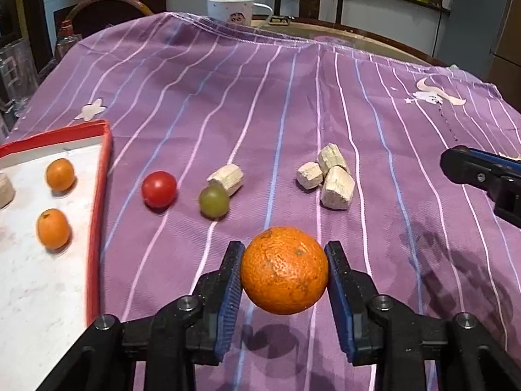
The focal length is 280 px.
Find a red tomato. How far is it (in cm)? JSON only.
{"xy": [160, 184], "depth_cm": 22.0}
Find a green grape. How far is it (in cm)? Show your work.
Pixel: (213, 198)
Edges: (209, 184), (218, 218)
Apparent size = sqrt((218 - 209)^2 + (218 - 184)^2) = 35 px
Actual size ≈ 2.8 cm
Distance = focal length * actual size / apparent size = 280 * 2.8 / 35 = 22.4 cm
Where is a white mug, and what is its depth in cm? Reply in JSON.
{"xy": [231, 8], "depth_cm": 47.5}
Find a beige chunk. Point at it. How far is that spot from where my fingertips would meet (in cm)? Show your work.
Where the fingertips would meet: at (284, 249), depth ≈ 13.1 cm
Beige chunk: at (338, 188), depth ≈ 23.5 cm
Ahead = object depth - fingertip depth = 23.5 - 13.1 = 10.4 cm
Right of the fingertips ≈ 4.5 cm
Down from the fingertips ≈ -2.4 cm
Straight-line distance = sqrt(ahead^2 + right^2 + down^2) = sqrt(10.4^2 + 4.5^2 + (-2.4)^2) = 11.6 cm
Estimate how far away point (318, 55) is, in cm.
47.5
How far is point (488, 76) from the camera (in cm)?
115.5
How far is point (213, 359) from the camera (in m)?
0.065
